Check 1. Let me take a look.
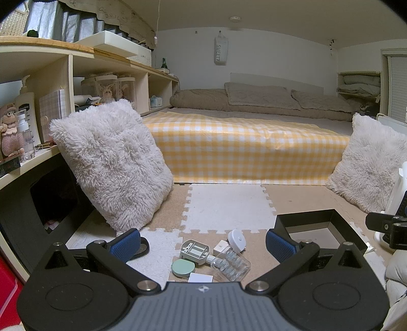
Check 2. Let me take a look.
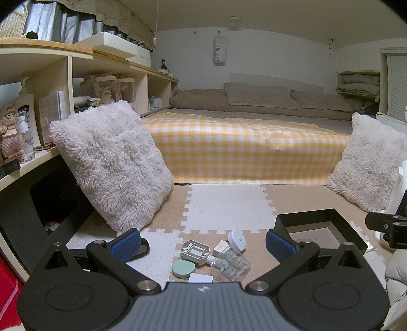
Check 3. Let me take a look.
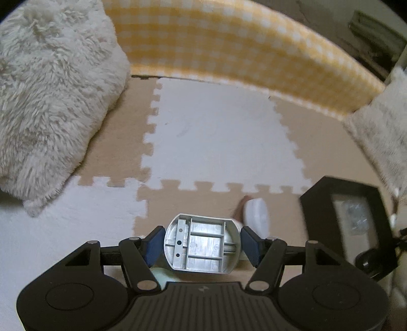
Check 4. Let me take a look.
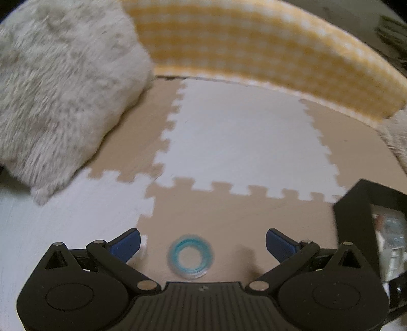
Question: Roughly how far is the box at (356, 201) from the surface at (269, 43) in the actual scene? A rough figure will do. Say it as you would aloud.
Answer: thirty-three centimetres

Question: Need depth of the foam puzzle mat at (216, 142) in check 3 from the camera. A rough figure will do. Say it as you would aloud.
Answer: thirty-two centimetres

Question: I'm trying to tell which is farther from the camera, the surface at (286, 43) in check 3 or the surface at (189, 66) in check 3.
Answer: the surface at (189, 66) in check 3

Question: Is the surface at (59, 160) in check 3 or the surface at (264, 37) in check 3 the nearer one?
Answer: the surface at (59, 160) in check 3

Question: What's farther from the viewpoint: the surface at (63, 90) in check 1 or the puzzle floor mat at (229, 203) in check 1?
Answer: the puzzle floor mat at (229, 203) in check 1

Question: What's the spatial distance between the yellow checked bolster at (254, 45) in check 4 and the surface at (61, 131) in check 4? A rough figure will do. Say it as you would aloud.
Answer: thirty-eight centimetres

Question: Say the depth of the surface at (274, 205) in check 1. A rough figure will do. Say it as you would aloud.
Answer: sixty-two centimetres

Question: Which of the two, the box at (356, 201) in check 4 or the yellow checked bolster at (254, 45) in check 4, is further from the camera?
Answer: the yellow checked bolster

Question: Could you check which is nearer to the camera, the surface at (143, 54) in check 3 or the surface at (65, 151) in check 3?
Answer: the surface at (65, 151) in check 3

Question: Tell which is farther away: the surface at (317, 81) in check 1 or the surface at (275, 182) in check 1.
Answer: the surface at (317, 81) in check 1

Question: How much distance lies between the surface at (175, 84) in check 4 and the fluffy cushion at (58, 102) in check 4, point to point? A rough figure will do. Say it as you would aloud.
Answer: twenty-seven centimetres

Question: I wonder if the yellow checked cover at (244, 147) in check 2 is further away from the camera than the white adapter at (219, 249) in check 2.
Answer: yes

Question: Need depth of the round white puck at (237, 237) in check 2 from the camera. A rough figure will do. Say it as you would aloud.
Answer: forty-four centimetres

